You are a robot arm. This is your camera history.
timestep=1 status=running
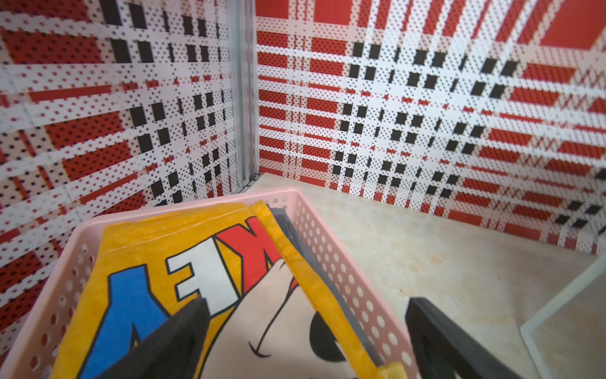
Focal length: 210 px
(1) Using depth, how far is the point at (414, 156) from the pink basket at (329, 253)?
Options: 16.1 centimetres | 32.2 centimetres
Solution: 32.2 centimetres
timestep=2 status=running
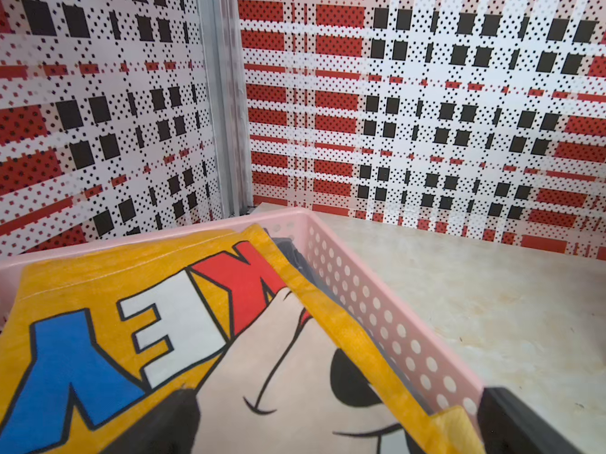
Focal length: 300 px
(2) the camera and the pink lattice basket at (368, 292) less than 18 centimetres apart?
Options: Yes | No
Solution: No
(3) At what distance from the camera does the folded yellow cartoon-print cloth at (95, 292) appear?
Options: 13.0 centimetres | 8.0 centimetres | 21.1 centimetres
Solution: 21.1 centimetres
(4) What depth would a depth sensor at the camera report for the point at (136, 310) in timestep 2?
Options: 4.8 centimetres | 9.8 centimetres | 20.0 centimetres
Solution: 20.0 centimetres
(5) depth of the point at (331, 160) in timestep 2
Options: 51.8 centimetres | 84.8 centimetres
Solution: 51.8 centimetres
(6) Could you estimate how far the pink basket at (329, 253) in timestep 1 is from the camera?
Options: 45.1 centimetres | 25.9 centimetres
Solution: 25.9 centimetres
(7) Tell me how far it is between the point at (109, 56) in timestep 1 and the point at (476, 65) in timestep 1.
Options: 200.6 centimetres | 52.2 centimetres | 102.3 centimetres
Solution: 52.2 centimetres
